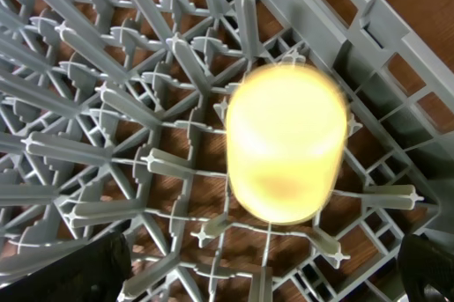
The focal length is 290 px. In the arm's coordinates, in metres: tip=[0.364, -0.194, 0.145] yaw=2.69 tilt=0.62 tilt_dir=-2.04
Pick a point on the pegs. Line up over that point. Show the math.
Pegs: pixel (130, 105)
Spot straight below the gripper: (262, 218)
Error right in the picture: about -0.092 m
Error up in the picture: about 0.079 m
Picture right, in the arm's axes = (cos(yaw), sin(yaw)) = (cos(2.69), sin(2.69)) = (-0.900, 0.436)
Picture up, in the arm's axes = (-sin(yaw), cos(yaw)) = (-0.436, -0.900)
Move = error right * picture right + error up * picture up = -0.092 * (-0.900, 0.436) + 0.079 * (-0.436, -0.900) = (0.048, -0.111) m
New position = tip + move = (0.364, -0.194) + (0.048, -0.111) = (0.412, -0.305) m
Distance to move = sqrt(0.048^2 + (-0.111)^2) = 0.121 m
Lined up before moving (within 0.02 m)? 0.121 >= 0.02, so no
